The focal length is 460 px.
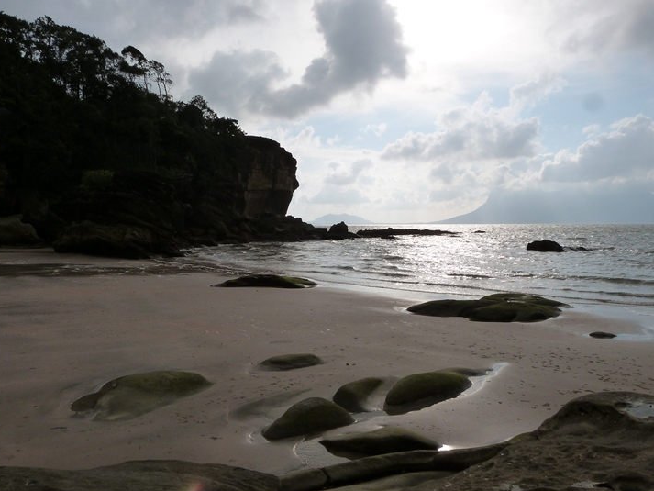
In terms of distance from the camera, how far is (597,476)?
6.80 ft

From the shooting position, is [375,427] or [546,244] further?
[546,244]

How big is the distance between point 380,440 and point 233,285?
9.26 meters

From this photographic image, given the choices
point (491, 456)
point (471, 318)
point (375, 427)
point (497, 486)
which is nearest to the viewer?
point (497, 486)

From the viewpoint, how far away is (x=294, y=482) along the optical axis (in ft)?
7.79

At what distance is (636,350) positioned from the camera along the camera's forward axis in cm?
589

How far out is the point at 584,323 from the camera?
7831 millimetres

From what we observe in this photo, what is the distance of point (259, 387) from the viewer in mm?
4111

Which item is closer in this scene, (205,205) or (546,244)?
(546,244)

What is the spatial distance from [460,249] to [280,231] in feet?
68.7

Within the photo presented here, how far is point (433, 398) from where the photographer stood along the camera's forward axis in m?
3.91

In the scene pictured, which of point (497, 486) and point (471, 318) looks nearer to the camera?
point (497, 486)

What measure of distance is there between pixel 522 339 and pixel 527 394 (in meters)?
2.46

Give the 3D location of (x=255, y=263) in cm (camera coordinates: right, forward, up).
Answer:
(-347, 2221, -89)

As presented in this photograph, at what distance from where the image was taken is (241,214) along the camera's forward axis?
61.8 m

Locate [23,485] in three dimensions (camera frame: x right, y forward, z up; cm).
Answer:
(-135, 203, -106)

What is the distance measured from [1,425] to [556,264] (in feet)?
78.7

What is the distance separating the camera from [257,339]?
5.98m

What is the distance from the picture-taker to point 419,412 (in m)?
3.62

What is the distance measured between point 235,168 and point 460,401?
6234 cm

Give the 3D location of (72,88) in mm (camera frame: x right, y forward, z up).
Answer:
(-25410, 45553, 15617)

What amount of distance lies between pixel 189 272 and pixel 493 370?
12.8 m

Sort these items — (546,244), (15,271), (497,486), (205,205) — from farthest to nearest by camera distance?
1. (205,205)
2. (546,244)
3. (15,271)
4. (497,486)
